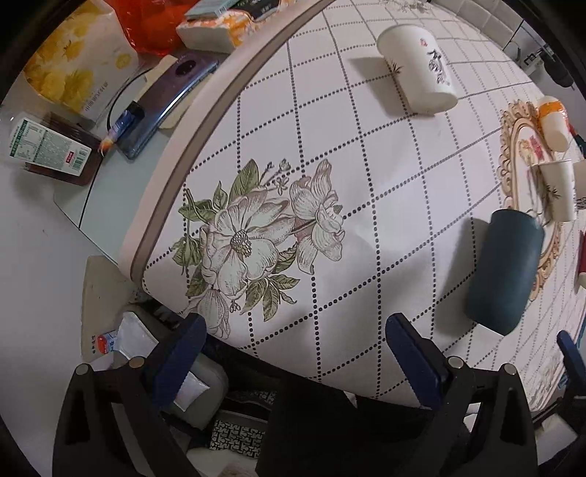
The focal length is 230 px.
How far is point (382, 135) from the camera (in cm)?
18.0
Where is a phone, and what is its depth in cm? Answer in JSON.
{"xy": [192, 66], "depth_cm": 18.3}
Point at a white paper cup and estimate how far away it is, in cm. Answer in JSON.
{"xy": [428, 83], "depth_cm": 13.0}
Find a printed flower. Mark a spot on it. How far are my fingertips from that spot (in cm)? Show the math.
Where the fingertips would meet: pixel (293, 307), depth ~ 13.1 cm
Printed flower: pixel (314, 199), depth ~ 18.2 cm
Ahead = object depth - fingertip depth = 18.2 - 13.1 = 5.1 cm
Right of the fingertips ~ 1.7 cm
Down from the fingertips ~ -7.5 cm
Straight-line distance = sqrt(ahead**2 + right**2 + down**2) = sqrt(5.1**2 + 1.7**2 + (-7.5)**2) = 9.2 cm
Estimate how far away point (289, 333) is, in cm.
18.3
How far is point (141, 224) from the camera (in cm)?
19.2
